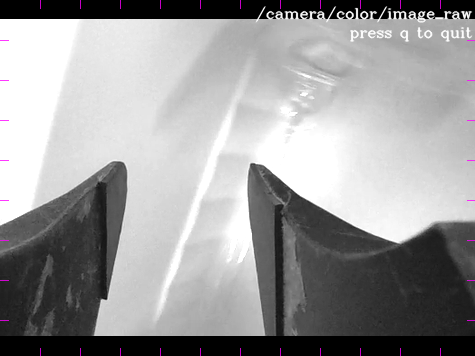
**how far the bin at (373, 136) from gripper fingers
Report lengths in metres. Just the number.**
0.110

